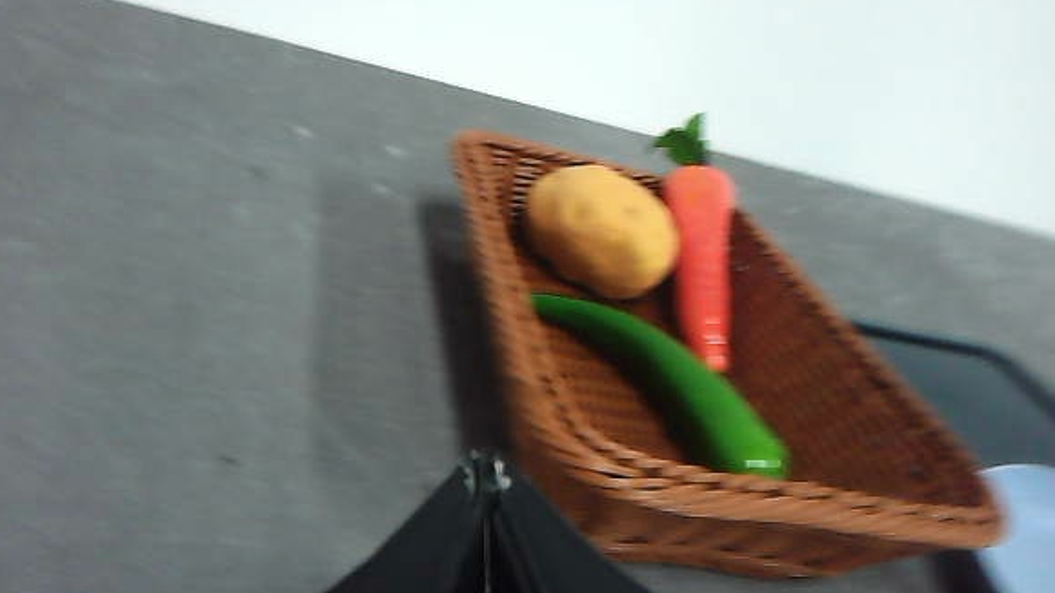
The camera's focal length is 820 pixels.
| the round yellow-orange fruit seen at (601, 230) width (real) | 6.4 centimeters |
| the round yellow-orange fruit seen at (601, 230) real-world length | 9.2 centimeters |
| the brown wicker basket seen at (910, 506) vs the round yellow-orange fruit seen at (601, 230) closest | the brown wicker basket |
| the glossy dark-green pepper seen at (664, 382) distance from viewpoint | 36.9 centimeters |
